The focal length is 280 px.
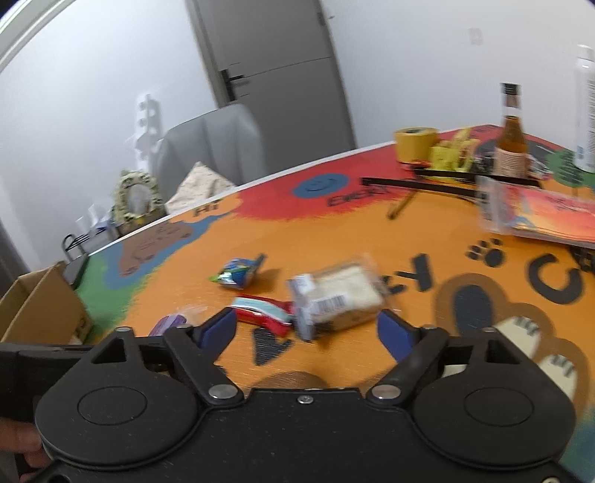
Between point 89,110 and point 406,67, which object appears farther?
point 89,110

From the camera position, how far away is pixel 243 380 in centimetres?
19.1

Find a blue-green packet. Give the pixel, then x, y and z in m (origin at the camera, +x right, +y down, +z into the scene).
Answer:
(240,273), at (-0.063, 0.027, 0.260)

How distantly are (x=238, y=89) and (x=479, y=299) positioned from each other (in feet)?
6.243

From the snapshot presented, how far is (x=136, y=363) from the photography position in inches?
2.40

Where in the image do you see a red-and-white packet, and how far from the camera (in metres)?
(264,314), 0.223 metres

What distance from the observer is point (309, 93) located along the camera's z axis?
1741 mm

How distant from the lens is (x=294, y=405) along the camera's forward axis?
5.4cm

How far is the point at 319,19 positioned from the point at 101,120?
1.713 meters

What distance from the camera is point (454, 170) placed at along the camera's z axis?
1.171 feet

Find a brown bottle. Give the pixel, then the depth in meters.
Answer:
[511, 145], 0.283 meters

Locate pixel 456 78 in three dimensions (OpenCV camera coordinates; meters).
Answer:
(0.492, -0.546, 0.691)

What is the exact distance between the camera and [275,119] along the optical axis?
1793mm

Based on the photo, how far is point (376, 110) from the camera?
1411mm

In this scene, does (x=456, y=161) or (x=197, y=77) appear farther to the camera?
(x=197, y=77)

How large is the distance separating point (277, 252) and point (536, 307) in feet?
0.897

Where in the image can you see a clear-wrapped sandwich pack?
[335, 297]

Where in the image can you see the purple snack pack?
[169,323]

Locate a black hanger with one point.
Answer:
[420,184]

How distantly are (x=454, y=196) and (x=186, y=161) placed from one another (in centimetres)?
100.4

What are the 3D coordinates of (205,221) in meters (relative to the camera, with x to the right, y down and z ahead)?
(-0.171, -0.040, 0.454)

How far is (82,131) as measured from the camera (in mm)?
1437

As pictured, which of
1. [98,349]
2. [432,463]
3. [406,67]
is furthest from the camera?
[406,67]
